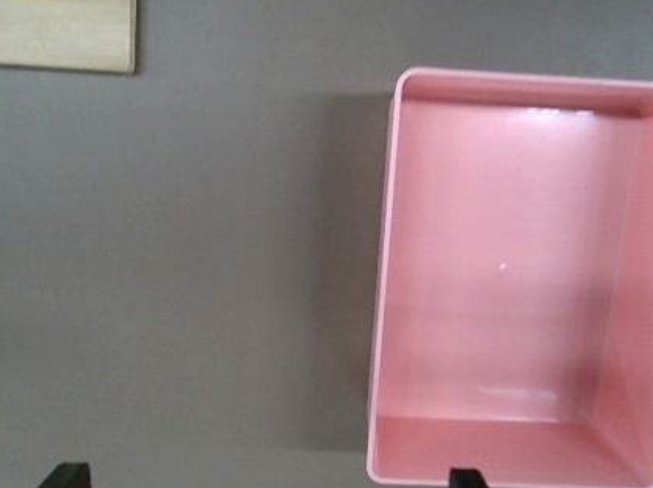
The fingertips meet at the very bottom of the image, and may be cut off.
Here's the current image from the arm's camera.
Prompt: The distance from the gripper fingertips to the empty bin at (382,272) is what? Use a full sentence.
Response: Measured from the fingertips, the empty bin at (382,272) is 11.7 in away.

